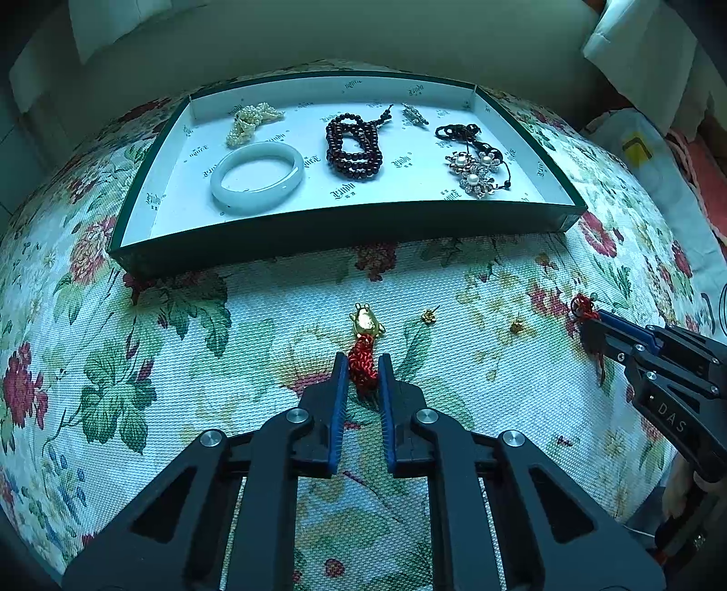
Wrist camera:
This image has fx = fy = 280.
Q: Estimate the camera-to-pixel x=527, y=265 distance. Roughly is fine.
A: 7 inches
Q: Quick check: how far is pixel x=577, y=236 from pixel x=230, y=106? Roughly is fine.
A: 14 inches
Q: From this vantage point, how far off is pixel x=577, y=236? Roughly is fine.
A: 8 inches
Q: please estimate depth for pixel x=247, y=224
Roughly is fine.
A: 5 inches
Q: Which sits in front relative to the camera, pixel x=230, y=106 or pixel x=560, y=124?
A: pixel x=230, y=106
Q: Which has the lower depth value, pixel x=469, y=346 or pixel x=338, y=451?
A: pixel x=338, y=451
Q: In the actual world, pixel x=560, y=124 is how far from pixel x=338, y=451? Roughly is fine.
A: 26 inches
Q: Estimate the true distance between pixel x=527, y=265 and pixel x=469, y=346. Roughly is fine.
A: 3 inches
